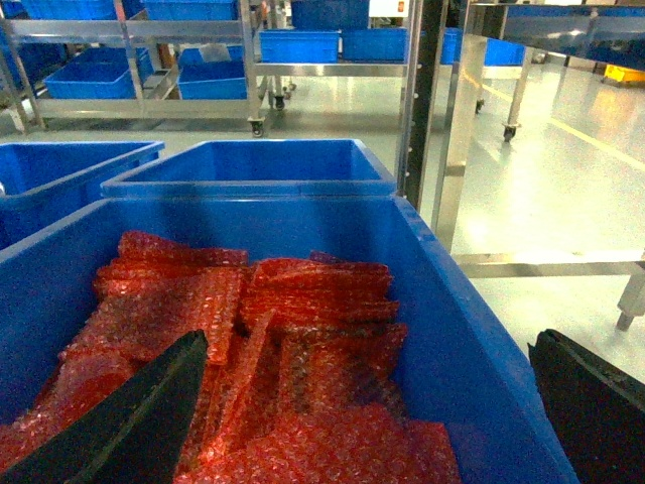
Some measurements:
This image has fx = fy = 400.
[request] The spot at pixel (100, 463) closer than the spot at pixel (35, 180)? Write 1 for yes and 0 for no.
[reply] 1
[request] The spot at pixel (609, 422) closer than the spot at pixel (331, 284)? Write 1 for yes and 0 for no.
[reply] 1
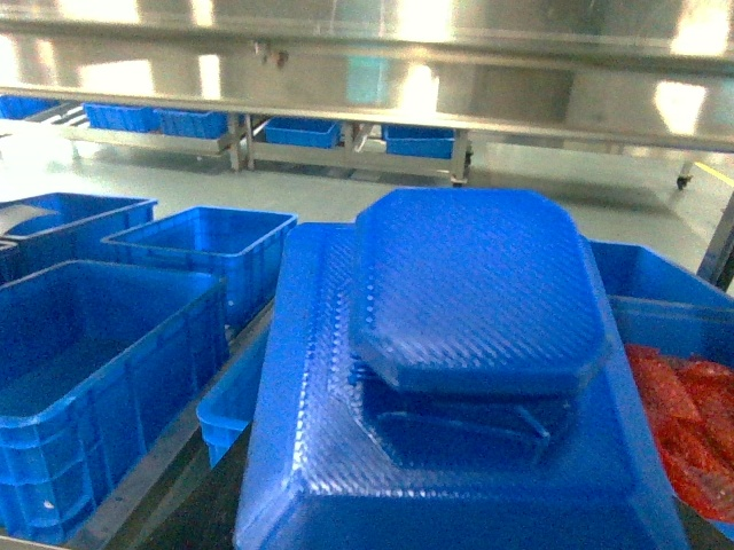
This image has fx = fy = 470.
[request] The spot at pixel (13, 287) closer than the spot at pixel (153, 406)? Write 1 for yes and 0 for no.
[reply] 0
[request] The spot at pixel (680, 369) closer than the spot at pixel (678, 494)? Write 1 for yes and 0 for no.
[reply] 0
